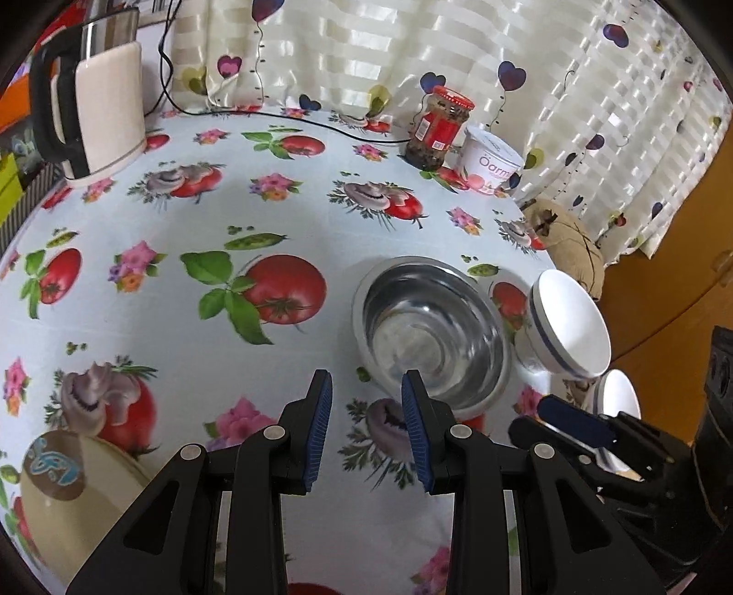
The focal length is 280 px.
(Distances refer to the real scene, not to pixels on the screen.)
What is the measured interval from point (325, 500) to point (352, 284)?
0.167m

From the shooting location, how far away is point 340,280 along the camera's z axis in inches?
9.23

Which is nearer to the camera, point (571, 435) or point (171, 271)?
point (571, 435)

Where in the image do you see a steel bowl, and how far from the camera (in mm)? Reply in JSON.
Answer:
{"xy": [430, 331], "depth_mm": 231}

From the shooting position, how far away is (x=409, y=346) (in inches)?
8.64

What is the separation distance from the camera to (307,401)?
0.095m

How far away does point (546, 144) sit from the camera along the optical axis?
17.77 inches

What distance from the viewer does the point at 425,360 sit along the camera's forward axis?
0.712 ft

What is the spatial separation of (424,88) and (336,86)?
0.150 meters

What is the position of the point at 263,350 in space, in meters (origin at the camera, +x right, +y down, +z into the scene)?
(-0.069, 0.030, 0.185)

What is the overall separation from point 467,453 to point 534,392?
0.220 m

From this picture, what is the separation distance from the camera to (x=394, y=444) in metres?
0.176

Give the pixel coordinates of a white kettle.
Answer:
[101,95]

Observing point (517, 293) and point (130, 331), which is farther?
point (517, 293)

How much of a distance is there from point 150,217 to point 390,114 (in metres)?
0.433

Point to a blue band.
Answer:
(545, 337)

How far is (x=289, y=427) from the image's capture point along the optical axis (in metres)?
0.082

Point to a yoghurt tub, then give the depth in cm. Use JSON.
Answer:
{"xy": [490, 160], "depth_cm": 35.9}

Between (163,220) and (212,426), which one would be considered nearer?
(212,426)

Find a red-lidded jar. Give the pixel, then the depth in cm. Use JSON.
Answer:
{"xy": [439, 128], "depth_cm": 33.0}

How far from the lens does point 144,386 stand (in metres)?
0.142

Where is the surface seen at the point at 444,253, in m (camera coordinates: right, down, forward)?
(0.087, -0.059, 0.295)
